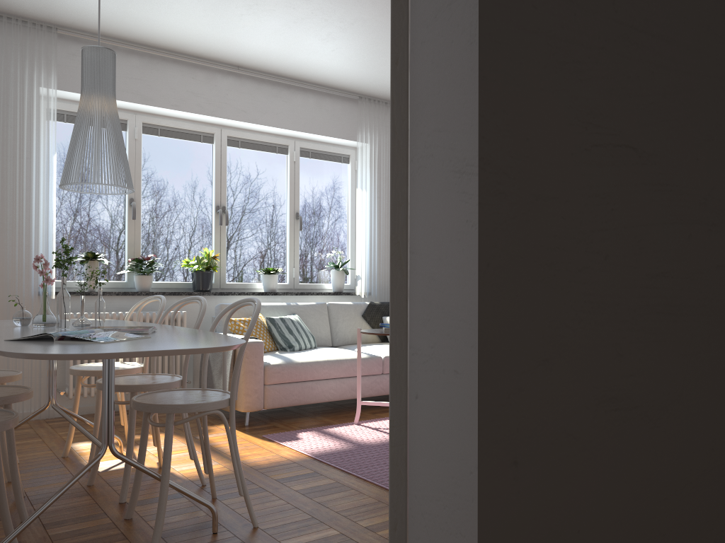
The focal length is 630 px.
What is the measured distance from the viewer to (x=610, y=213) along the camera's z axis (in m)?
0.71

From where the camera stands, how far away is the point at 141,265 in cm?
505

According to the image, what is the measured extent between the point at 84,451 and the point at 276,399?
1.29 m

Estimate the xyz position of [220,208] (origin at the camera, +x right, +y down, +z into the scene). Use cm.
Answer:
(-128, -67, 568)

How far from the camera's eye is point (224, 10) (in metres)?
4.39

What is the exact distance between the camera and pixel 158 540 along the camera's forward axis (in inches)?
91.3

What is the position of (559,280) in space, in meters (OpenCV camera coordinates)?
(0.21, 0.00, 0.66)

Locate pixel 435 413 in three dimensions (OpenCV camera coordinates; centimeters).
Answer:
(7, 13, 63)

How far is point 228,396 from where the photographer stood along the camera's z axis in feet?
8.52

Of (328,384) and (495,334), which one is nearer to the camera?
(495,334)

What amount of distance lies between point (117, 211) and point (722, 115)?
501 cm

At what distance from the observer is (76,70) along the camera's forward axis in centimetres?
477

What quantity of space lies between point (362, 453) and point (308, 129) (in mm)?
3417

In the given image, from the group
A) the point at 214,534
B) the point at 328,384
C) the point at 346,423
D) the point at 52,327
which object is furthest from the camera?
the point at 328,384

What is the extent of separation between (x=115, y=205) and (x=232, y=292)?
47.1 inches

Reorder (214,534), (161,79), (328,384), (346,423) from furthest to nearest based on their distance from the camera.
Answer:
(161,79) > (328,384) > (346,423) > (214,534)

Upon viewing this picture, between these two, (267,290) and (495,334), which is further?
(267,290)

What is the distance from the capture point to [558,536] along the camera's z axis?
652mm

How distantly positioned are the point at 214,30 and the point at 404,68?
4523 millimetres

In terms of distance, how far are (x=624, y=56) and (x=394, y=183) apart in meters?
0.32

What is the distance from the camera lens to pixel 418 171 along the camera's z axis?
2.16 ft

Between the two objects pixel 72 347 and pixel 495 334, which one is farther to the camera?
pixel 72 347

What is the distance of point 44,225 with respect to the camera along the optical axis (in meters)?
4.56
